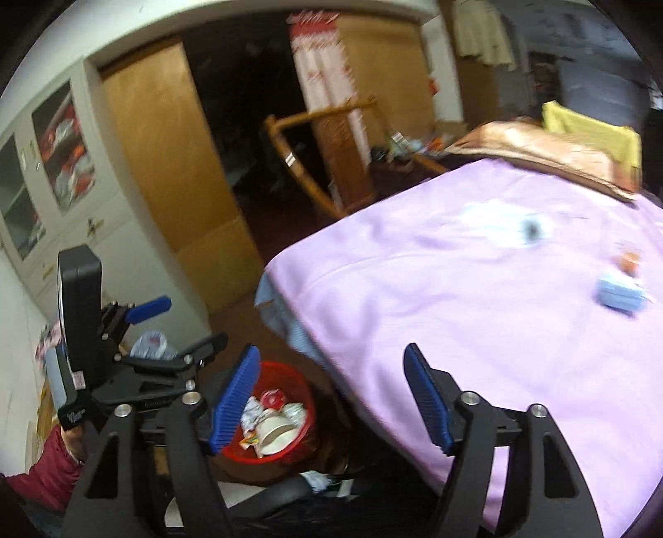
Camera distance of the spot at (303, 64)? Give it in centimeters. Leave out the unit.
122.4
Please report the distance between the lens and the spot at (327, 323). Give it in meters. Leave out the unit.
0.260
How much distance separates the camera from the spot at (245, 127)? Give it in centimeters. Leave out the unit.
334.0
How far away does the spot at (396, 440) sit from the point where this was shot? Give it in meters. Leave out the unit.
0.169
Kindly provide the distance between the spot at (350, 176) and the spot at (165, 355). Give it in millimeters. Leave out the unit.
1236
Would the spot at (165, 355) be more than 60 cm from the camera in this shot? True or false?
True
